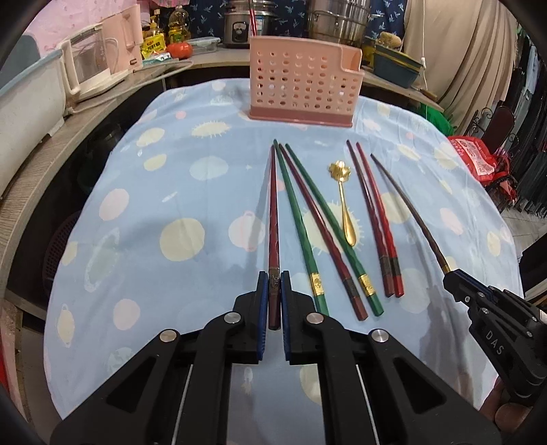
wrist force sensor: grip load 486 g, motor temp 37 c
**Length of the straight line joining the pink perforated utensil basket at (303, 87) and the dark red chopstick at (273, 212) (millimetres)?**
221

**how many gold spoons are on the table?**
there is one gold spoon.

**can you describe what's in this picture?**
a black gripper is reaching over a spotted blue tablecloth with red and green sticks and a gold spoon laid out on it, with a pink holder behind them and kitchen items in the background.

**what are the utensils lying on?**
they're on a table covered with a light blue cloth with pale spots.

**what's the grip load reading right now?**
486 g

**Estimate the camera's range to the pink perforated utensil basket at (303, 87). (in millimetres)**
277

